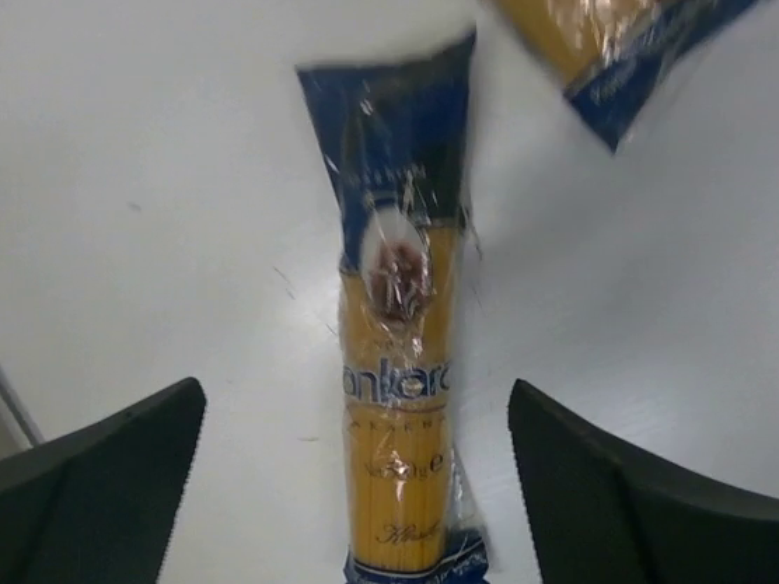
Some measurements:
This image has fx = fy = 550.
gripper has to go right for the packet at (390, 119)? Yep.
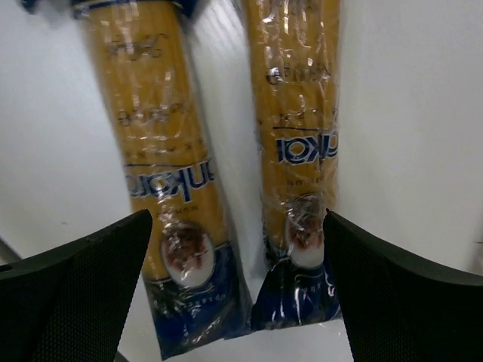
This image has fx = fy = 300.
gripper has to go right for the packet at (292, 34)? Yep.
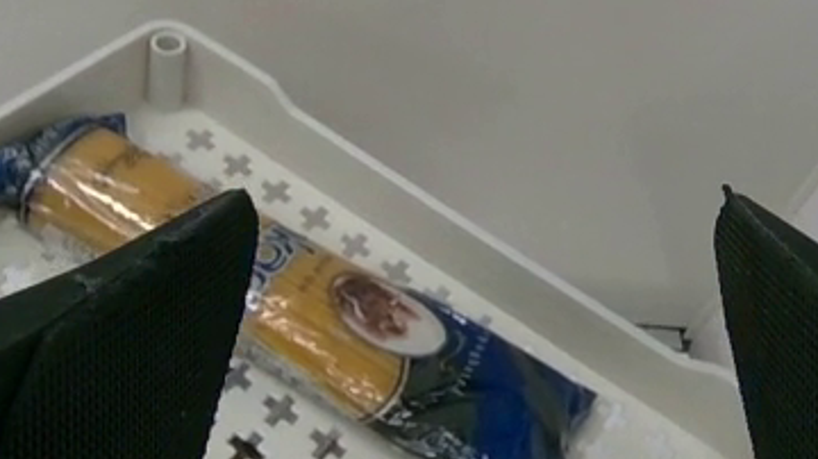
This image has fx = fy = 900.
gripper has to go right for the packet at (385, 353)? Nope.
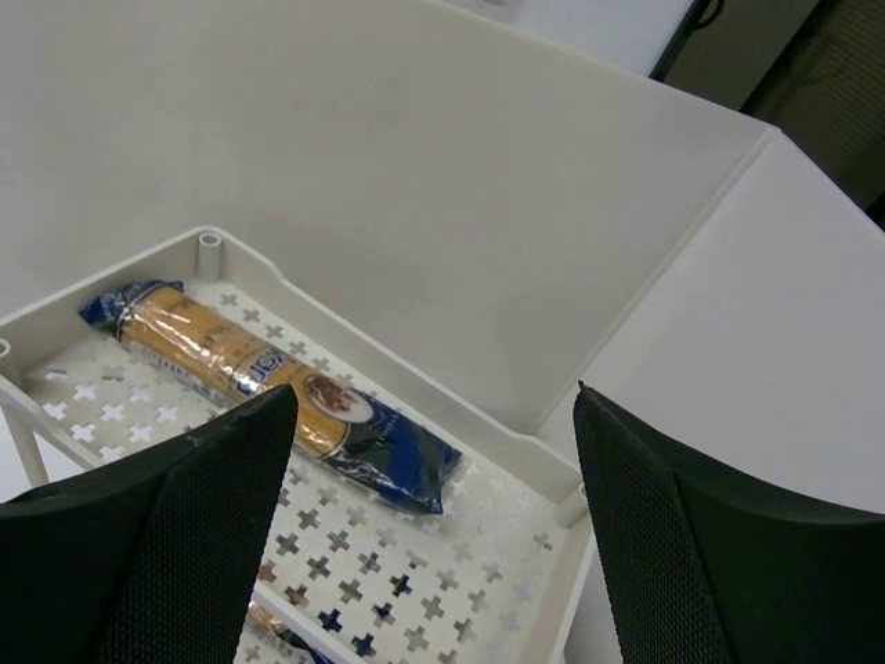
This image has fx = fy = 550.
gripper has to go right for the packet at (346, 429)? Nope.
